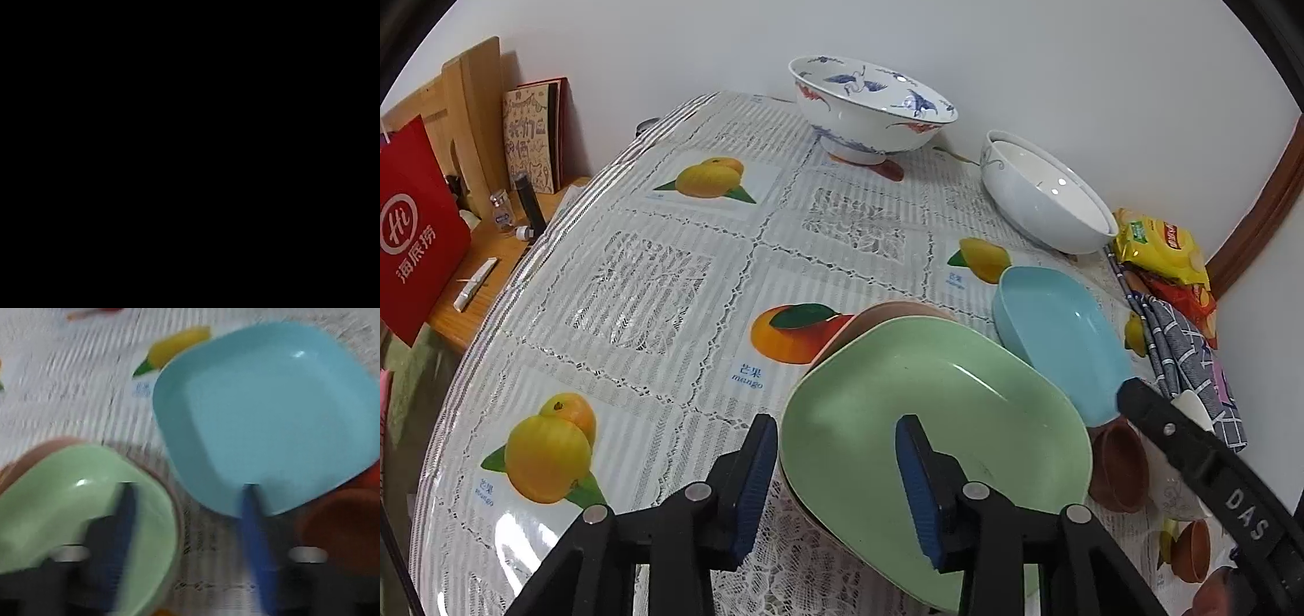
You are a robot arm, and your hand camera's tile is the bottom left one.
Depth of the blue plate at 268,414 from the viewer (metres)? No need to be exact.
0.22

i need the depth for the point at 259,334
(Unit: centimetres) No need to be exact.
23

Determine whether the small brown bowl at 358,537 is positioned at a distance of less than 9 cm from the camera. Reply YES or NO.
NO.

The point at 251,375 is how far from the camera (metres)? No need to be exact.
0.24

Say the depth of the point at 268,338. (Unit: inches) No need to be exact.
9

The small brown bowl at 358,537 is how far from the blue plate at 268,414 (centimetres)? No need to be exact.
10

